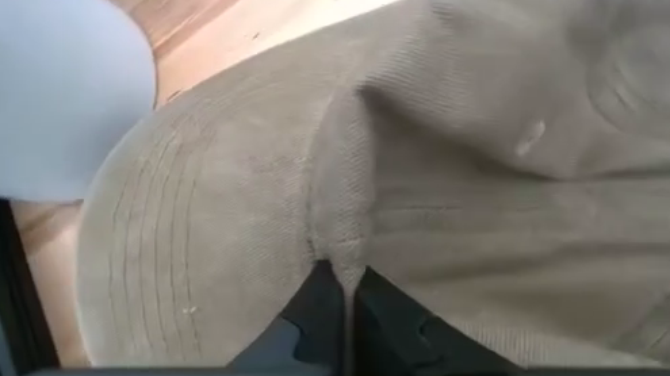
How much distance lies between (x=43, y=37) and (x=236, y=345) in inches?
4.28

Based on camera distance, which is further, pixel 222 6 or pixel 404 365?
pixel 222 6

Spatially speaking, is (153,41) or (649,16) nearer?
(649,16)

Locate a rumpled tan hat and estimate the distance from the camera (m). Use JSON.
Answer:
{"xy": [436, 192], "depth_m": 0.128}

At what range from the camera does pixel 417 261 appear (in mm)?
127

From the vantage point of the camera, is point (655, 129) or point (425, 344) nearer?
point (425, 344)

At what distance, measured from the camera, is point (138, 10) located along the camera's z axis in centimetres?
18.9

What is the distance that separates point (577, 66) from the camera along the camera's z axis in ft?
0.416

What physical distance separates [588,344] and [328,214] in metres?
0.079

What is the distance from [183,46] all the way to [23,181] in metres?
0.081

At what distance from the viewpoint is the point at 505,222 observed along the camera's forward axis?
12.9cm

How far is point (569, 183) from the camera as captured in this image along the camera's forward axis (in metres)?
0.129

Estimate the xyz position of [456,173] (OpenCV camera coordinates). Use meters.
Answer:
(0.034, -0.004, 0.127)

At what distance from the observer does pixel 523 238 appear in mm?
127

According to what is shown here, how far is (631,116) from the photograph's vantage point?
12.8cm

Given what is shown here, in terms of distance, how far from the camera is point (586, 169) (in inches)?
5.07

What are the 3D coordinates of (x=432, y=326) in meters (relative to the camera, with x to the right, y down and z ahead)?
(0.016, 0.023, 0.071)
